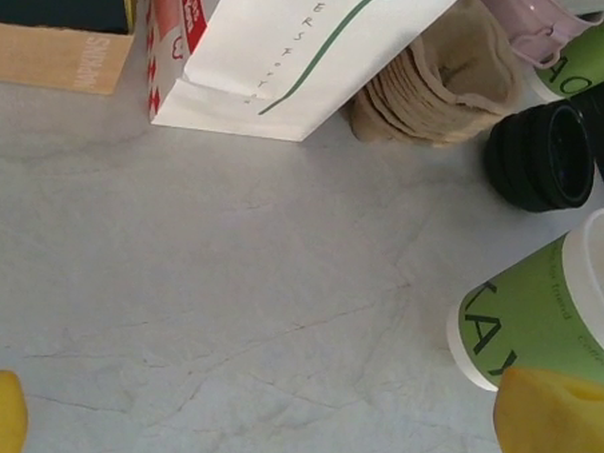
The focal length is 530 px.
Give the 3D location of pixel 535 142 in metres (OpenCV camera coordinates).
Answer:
(0.185, -0.068, 0.431)

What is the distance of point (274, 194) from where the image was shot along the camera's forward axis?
349 mm

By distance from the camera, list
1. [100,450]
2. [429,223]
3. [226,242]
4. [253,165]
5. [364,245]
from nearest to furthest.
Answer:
[100,450], [226,242], [253,165], [364,245], [429,223]

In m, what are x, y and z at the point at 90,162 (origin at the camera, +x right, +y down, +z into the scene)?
(-0.121, -0.037, 0.290)

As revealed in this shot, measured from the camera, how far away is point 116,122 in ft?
1.007

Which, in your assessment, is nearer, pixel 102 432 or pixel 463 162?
pixel 102 432

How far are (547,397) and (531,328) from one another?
0.727 feet

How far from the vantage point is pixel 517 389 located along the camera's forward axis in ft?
0.299

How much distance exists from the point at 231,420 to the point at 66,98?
8.10 inches

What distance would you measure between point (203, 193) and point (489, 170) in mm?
268

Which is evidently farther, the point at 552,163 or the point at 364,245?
the point at 552,163

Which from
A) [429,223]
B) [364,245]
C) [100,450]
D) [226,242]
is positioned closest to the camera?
[100,450]

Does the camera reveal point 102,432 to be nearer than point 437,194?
Yes

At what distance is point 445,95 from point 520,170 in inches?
5.62

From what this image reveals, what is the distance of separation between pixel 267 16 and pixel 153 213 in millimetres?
129

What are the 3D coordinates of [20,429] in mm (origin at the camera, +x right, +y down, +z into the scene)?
(-50, 36, 91)

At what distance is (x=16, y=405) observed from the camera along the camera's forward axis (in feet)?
0.294

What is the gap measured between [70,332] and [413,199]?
0.268 m

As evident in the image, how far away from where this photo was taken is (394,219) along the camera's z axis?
398 mm

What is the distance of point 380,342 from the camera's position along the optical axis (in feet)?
1.153

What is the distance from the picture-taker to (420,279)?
0.389 m

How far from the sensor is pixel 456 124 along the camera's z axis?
1.167 feet

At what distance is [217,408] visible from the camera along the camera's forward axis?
28.1 cm
